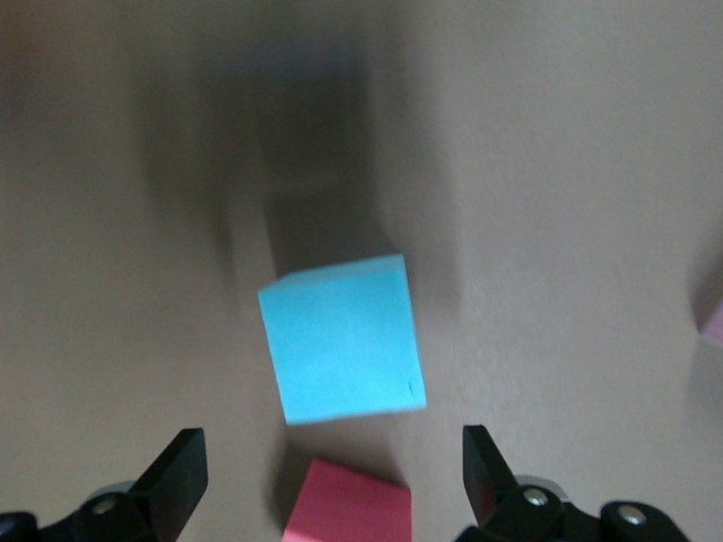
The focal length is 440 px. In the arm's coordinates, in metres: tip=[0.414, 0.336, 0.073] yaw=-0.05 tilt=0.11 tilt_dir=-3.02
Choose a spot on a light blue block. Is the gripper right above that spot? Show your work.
Light blue block: pixel (337, 321)
Spot straight below the gripper: (342, 410)
Error right in the image ≈ -0.001 m
Error up in the image ≈ 0.038 m
Image right, in the arm's axes = (cos(yaw), sin(yaw)) = (cos(-0.05), sin(-0.05)) = (0.999, -0.050)
Image up, in the arm's axes = (-sin(yaw), cos(yaw)) = (0.050, 0.999)
Move = error right × image right + error up × image up = -0.001 × (0.999, -0.050) + 0.038 × (0.050, 0.999) = (0.001, 0.038) m
Target = tip + move = (0.414, 0.336) + (0.001, 0.038) = (0.415, 0.374) m
Length of the move = √(0.001² + 0.038²) = 0.038 m
Lined up (within 0.02 m)? 0.038 ≥ 0.02, so no
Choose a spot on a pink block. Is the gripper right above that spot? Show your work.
Pink block: pixel (345, 505)
Spot straight below the gripper: (342, 410)
Error right in the image ≈ -0.005 m
Error up in the image ≈ -0.065 m
Image right, in the arm's axes = (cos(yaw), sin(yaw)) = (cos(-0.05), sin(-0.05)) = (0.999, -0.050)
Image up, in the arm's axes = (-sin(yaw), cos(yaw)) = (0.050, 0.999)
Move = error right × image right + error up × image up = -0.005 × (0.999, -0.050) + (-0.065) × (0.050, 0.999) = (-0.008, -0.065) m
Target = tip + move = (0.414, 0.336) + (-0.008, -0.065) = (0.406, 0.271) m
Length of the move = √((-0.008)² + (-0.065)²) = 0.065 m
Lined up (within 0.02 m)? 0.065 ≥ 0.02, so no
